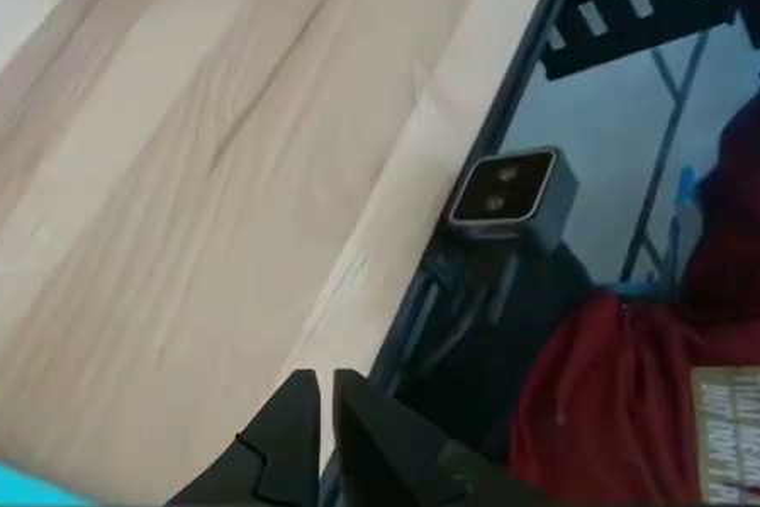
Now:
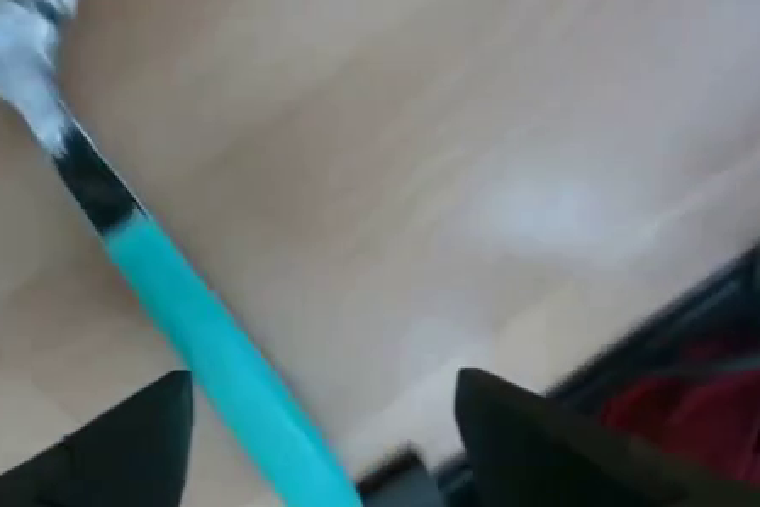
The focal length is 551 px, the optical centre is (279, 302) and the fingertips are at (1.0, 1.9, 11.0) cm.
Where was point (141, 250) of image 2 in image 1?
out of view
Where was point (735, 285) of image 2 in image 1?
[435, 290]
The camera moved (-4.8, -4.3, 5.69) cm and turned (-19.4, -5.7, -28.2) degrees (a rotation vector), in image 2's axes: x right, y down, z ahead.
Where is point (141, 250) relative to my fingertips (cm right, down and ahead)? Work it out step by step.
Match in image 1: out of view, so can't triangulate
Depth ≈ 10.5 cm
Right of the camera = (x - centre x) * depth / focal length = (141 - 279) * 10.5 / 551 = -2.6 cm
Down from the camera = (y - centre y) * depth / focal length = (250 - 302) * 10.5 / 551 = -1.0 cm
From the fingertips = (right, down, depth) - fingertips = (-2.6, -1.0, 10.5) - (1.0, 1.9, 11.0) = (-3.6, -2.9, -0.5) cm
Between the fingers? no
